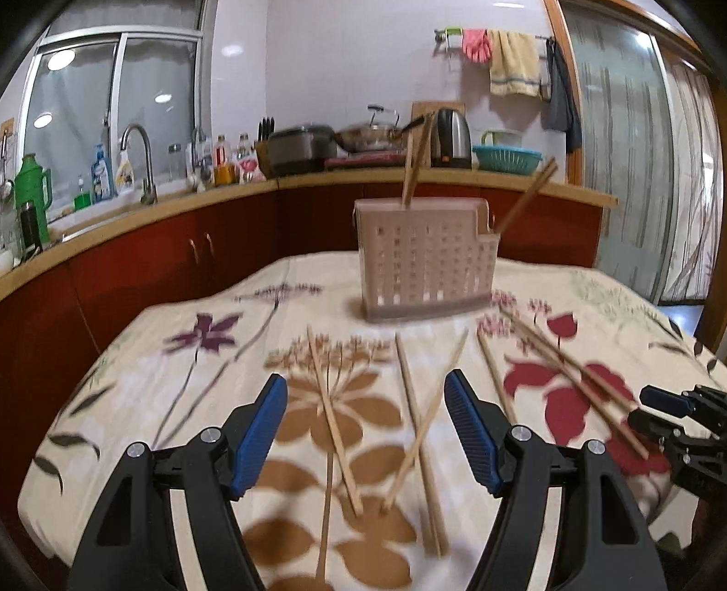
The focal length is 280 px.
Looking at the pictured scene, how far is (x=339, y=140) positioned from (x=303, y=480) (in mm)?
1119

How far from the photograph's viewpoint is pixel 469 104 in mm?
1012

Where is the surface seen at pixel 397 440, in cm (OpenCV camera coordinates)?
(2.6, 11.1, 19.6)

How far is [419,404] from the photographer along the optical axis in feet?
0.756

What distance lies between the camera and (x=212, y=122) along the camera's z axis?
114.1cm

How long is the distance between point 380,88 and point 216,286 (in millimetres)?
1206

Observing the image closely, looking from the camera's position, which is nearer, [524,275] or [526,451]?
[526,451]

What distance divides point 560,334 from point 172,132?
1.765 m

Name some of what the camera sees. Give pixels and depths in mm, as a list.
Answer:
- kitchen counter (455, 180): 702 mm
- floral tablecloth (189, 364): 286 mm
- pale perforated utensil holder (425, 260): 324 mm

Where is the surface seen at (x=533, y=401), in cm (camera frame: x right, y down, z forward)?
(15.7, 9.6, 21.2)

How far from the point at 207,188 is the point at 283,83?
861 mm

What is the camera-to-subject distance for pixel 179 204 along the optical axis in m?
0.620

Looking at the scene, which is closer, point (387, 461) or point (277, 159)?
point (387, 461)

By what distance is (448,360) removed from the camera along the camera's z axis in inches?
11.04

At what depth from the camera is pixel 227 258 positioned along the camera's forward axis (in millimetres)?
819

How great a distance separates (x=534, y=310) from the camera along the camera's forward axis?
362 mm

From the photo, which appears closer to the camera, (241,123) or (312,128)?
(312,128)

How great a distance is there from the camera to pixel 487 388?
23.8 cm
